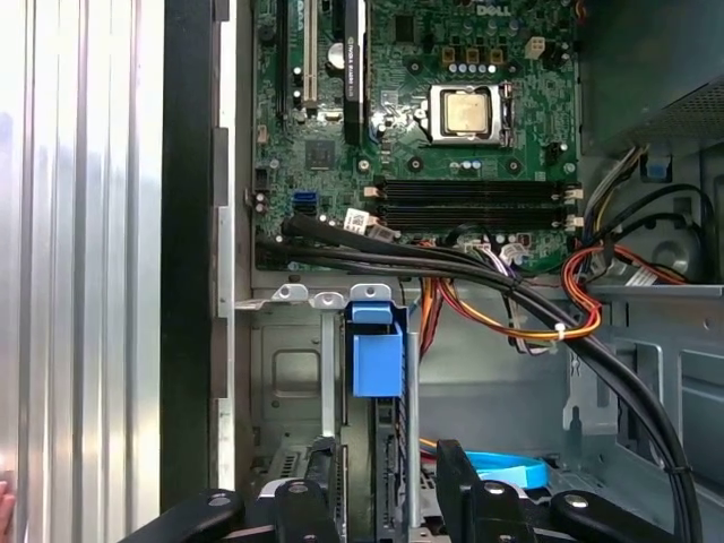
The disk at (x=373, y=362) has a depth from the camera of 19 cm.
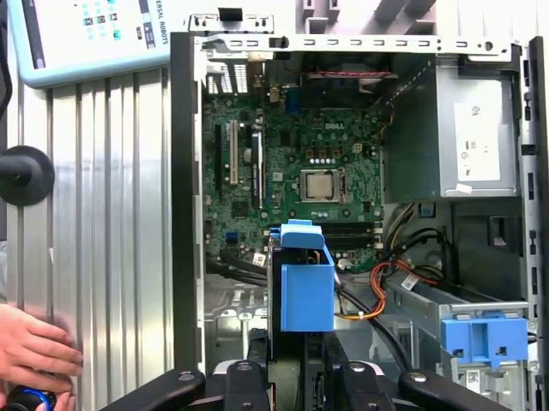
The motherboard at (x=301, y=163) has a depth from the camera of 47 cm.
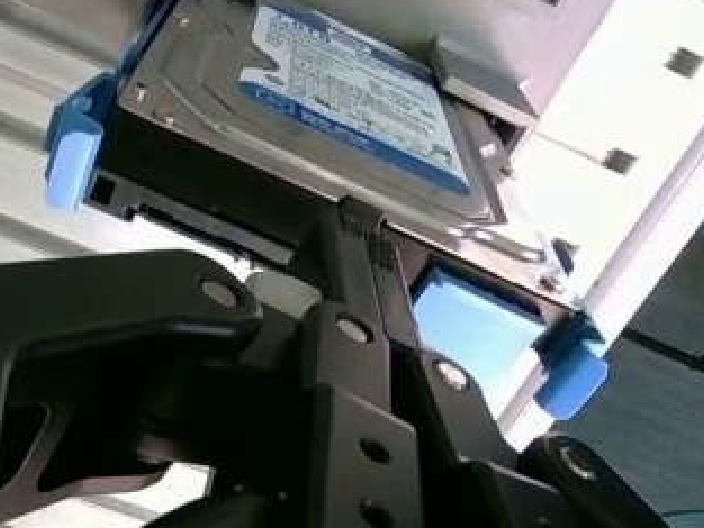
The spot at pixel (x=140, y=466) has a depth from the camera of 11 cm.
